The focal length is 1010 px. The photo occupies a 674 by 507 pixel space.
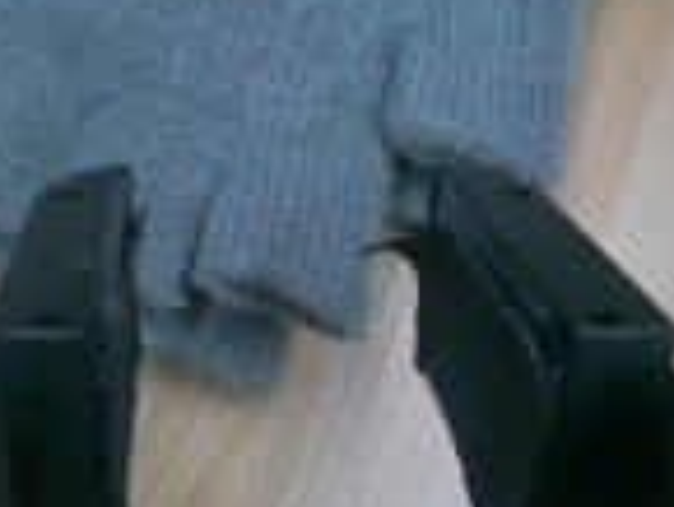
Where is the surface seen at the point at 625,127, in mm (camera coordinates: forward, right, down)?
(192, 52, -23)

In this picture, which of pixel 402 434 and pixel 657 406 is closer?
pixel 657 406

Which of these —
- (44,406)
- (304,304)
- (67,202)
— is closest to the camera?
(44,406)

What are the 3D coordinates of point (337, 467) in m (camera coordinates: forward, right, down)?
(0.158, 0.000, 0.033)

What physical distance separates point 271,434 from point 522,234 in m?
0.074

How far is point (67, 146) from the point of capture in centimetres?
15.2

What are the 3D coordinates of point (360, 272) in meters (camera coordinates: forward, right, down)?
(0.151, 0.003, 0.003)

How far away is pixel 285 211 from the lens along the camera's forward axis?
14.9 cm

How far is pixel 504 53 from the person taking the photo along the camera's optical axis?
0.166 metres

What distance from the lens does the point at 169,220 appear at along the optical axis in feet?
0.485

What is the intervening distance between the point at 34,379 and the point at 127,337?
19 millimetres

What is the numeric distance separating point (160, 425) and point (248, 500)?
0.058ft

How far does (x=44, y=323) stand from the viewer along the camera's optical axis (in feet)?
0.255

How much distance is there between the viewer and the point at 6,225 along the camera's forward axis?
0.490 feet

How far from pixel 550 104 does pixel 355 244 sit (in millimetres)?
41

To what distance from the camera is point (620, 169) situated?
7.41 inches

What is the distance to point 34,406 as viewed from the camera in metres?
0.077

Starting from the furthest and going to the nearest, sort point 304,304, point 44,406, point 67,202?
point 304,304 → point 67,202 → point 44,406

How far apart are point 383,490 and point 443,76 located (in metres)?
0.065

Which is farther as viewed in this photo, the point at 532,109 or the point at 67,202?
the point at 532,109

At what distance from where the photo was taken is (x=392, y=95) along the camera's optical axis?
0.159 metres

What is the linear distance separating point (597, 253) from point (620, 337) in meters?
0.013

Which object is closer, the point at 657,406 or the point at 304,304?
the point at 657,406
